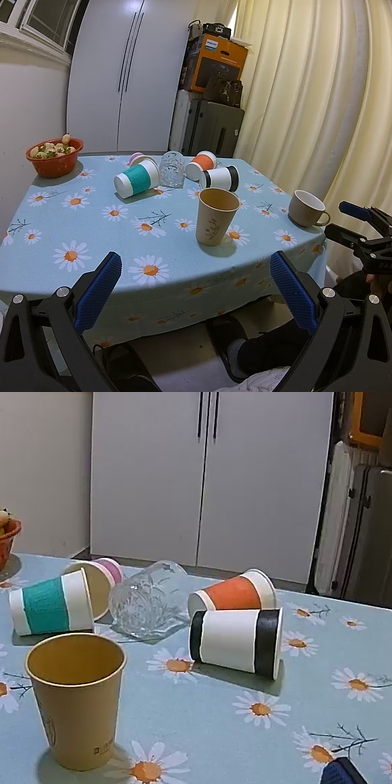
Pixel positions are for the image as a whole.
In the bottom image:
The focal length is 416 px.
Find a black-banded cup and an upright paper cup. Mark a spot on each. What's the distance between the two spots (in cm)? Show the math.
Black-banded cup: pixel (236, 637), depth ≈ 40.3 cm
Upright paper cup: pixel (77, 700), depth ≈ 26.4 cm
Offset in the image plane ≈ 13.8 cm
Depth offset = 40.3 - 26.4 = 13.9 cm
Total distance = √(offset in the image plane² + depth offset²) = √(13.8² + 13.9²) = 19.6 cm
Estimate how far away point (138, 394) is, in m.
1.509
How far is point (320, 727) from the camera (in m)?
0.360
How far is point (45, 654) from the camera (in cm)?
30.2
